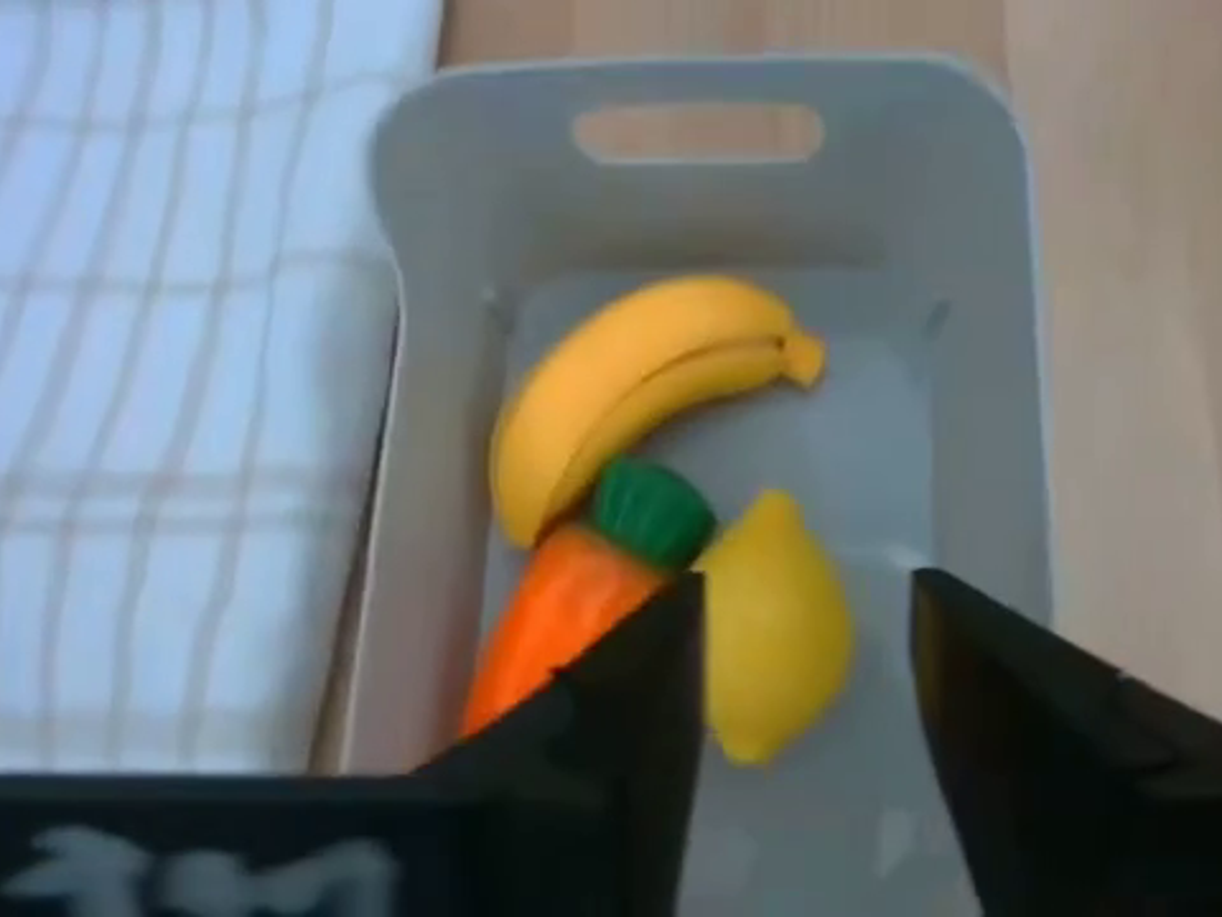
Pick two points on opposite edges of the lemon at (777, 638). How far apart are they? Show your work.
Physical size ≈ 5.7 cm
Opposite edges: (768, 492), (785, 747)
Size in pixels = √((785 - 768)² + (747 - 492)²) = 256 px
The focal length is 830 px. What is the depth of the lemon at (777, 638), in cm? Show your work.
Depth = focal length · physical size / size in pixels = 830 · 5.7 / 256 = 18.5 cm
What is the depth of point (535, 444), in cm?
19.9
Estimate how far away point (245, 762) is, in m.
0.193
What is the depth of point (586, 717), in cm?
6.4
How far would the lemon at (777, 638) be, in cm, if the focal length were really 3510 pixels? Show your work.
Depth = focal length · physical size / size in pixels = 3510 · 5.7 / 256 = 78.2 cm
